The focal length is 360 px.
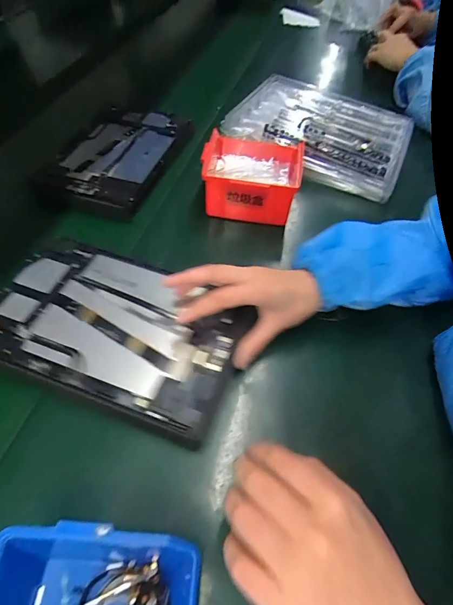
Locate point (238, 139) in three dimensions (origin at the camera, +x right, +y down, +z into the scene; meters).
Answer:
(0.018, -0.248, 0.544)

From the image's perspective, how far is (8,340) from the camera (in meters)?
0.336

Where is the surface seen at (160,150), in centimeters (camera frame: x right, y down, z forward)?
(-10.1, -23.2, 54.4)

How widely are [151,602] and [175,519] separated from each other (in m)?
0.080

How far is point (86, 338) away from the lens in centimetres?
35.4

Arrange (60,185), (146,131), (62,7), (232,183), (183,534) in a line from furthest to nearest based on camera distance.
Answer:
(62,7) → (146,131) → (60,185) → (232,183) → (183,534)

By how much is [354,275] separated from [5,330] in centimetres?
34.2

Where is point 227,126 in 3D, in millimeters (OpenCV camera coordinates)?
(1, -276, 561)

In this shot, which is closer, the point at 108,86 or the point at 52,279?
the point at 52,279

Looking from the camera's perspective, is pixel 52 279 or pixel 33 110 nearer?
pixel 52 279

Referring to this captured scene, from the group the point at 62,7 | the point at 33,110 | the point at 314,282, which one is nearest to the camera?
the point at 314,282

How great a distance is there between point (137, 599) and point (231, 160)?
0.503m

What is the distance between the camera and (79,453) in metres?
0.327

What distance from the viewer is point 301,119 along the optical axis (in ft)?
1.934

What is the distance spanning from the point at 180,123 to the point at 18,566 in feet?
1.924

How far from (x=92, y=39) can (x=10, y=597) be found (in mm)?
1305

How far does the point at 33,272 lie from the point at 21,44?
32.75 inches

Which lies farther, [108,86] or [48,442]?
[108,86]

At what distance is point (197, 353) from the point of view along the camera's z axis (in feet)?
1.117

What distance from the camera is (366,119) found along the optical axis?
2.025 ft

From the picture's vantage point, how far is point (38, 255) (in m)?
0.403

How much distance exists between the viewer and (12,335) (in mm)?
341

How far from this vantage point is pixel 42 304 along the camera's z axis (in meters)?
0.367
